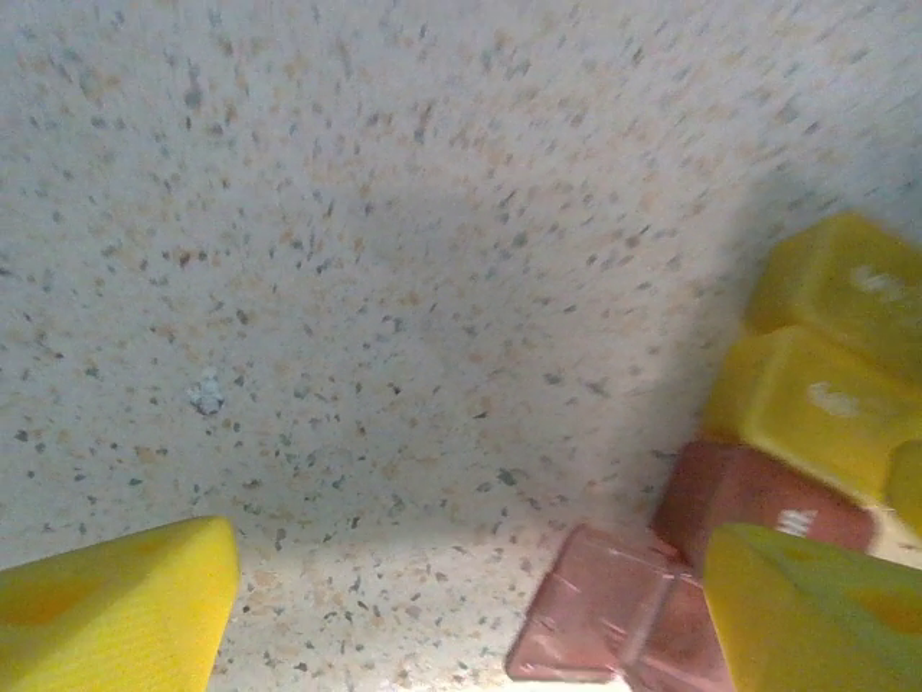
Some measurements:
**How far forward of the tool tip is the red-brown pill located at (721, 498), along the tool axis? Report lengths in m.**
0.025 m in the pointing direction.

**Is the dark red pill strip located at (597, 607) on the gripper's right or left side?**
Right, as far as I can tell.

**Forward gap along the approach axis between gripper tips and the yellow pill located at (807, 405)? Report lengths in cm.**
3.5 cm forward.

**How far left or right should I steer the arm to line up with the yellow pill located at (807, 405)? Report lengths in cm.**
7.3 cm to the right, approximately.

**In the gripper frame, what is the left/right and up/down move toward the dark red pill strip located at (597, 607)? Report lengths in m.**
The alignment correction needed for the dark red pill strip located at (597, 607) in the end effector's frame is 0.029 m to the right and 0.035 m down.

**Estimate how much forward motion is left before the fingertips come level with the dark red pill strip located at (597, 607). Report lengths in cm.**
The dark red pill strip located at (597, 607) is 1.7 cm ahead.

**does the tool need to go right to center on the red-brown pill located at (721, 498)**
yep

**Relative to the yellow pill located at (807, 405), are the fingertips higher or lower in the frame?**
The fingertips are lower in the frame.

